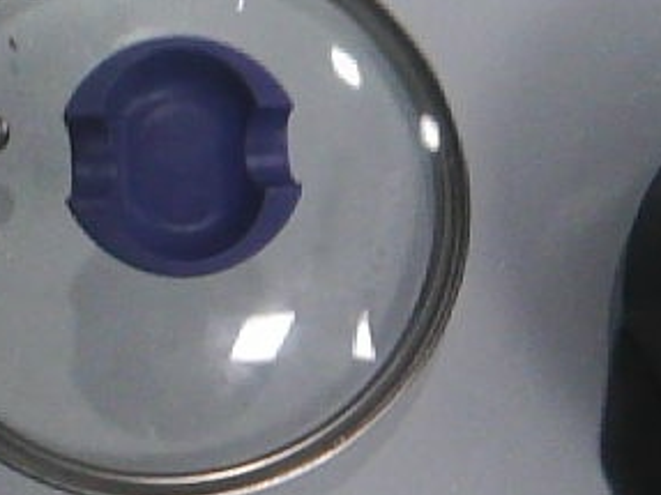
distance camera the surface at (104, 353)
A rough figure will do. Use a full sentence.
From the viewpoint of this photo, the surface at (104, 353) is 316 millimeters away.
distance camera the surface at (549, 74)
A rough figure will do. Use a full sentence.
From the viewpoint of this photo, the surface at (549, 74) is 355 millimeters away.
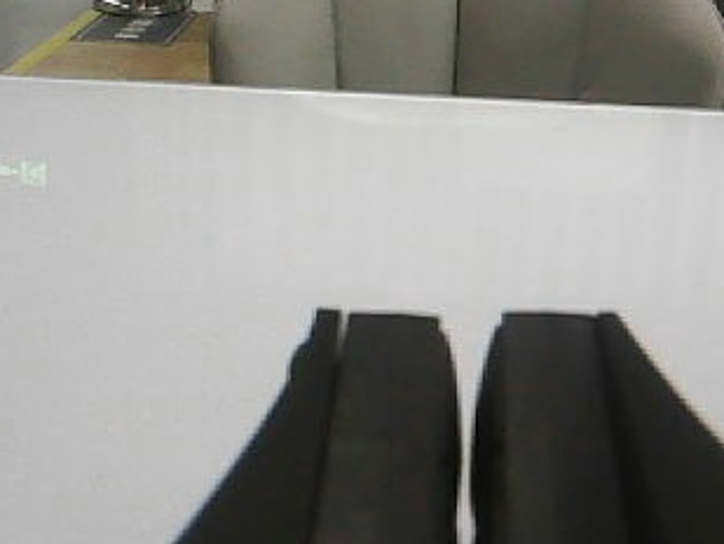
distance camera the surface at (462, 3)
A rough figure will do. Use a full sentence.
From the viewpoint of this photo, the surface at (462, 3) is 1124 millimeters away.
distance camera the surface at (542, 193)
A rough figure will do. Use a full sentence.
From the viewpoint of this photo, the surface at (542, 193) is 700 millimeters away.
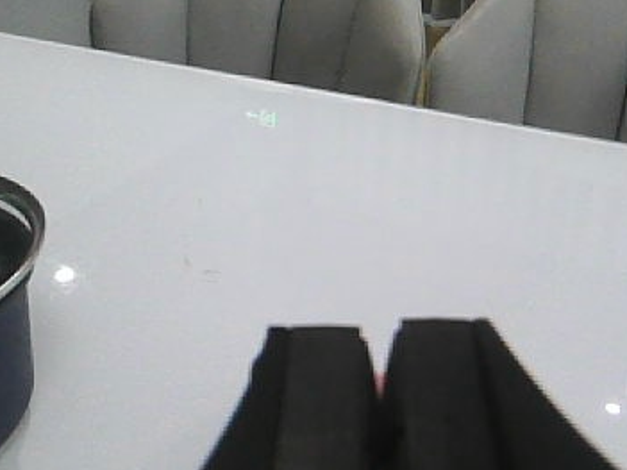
distance camera the surface at (208, 168)
A rough figure will do. Use a full sentence.
From the viewpoint of this photo, the surface at (208, 168) is 769 millimeters away.
distance camera the surface at (363, 268)
A rough figure will do. Use a full sentence.
From the viewpoint of this photo, the surface at (363, 268) is 630 millimeters away.
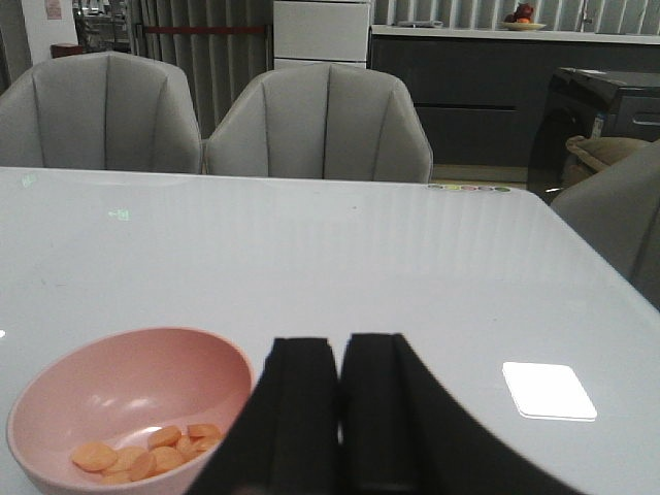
distance camera the surface at (225, 456)
A rough figure will do. Use a full sentence.
From the viewpoint of this photo, the surface at (225, 456) is 75 millimeters away.
distance camera the surface at (374, 372)
A rough figure will do. Use a full sentence.
From the viewpoint of this photo, the surface at (374, 372) is 101 millimeters away.
